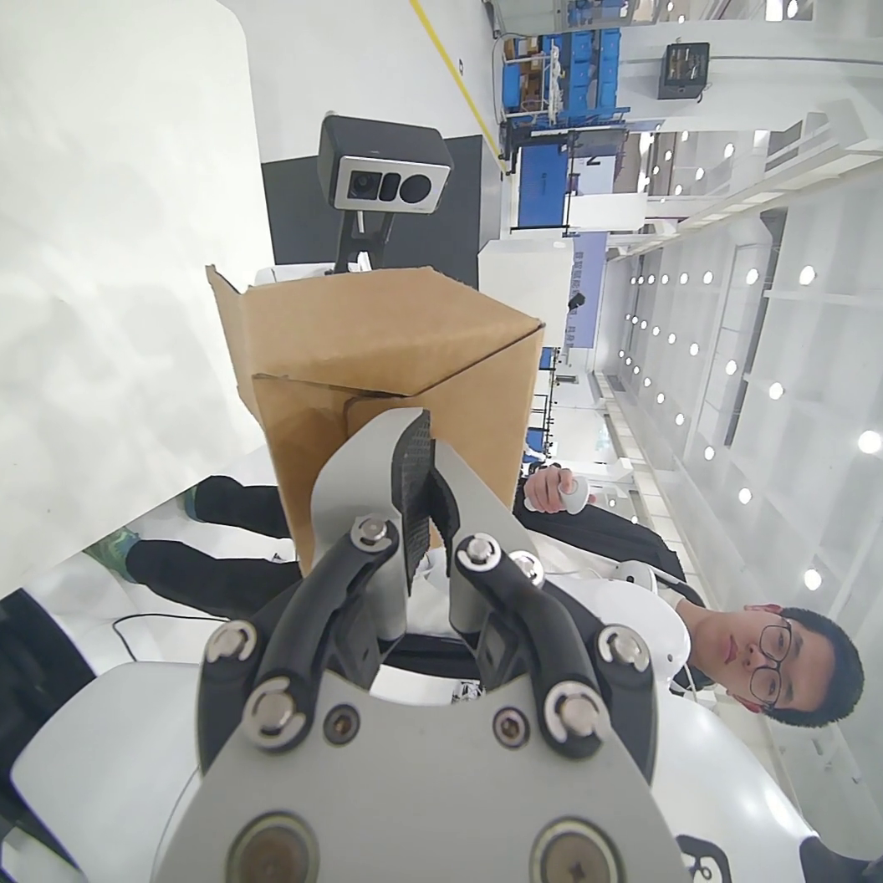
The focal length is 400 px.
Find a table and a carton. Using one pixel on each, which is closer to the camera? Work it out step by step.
Table: pixel (31, 251), depth: about 32.4 cm
Carton: pixel (380, 351), depth: about 12.0 cm
Depths: 12.0 < 32.4
Closer to the camera: carton
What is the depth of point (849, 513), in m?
3.801
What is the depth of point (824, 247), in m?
4.434
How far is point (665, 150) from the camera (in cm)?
594.2
